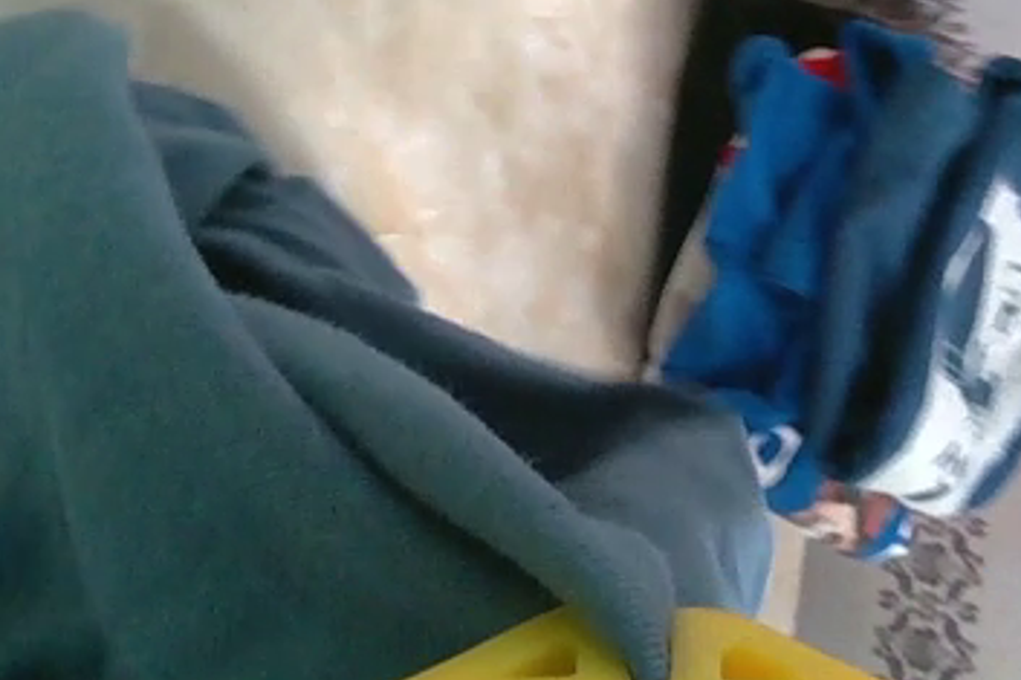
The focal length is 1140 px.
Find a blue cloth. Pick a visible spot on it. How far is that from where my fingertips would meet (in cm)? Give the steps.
Where the fingertips would meet: at (650, 668), depth ~ 9.4 cm
Blue cloth: at (880, 328), depth ~ 48.4 cm
Ahead = object depth - fingertip depth = 48.4 - 9.4 = 39.0 cm
Right of the fingertips ~ 10.1 cm
Down from the fingertips ~ -0.2 cm
Total distance = sqrt(ahead**2 + right**2 + down**2) = sqrt(39.0**2 + 10.1**2 + (-0.2)**2) = 40.3 cm
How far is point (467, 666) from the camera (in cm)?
7.9
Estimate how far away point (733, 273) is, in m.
0.50
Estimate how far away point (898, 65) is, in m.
0.49
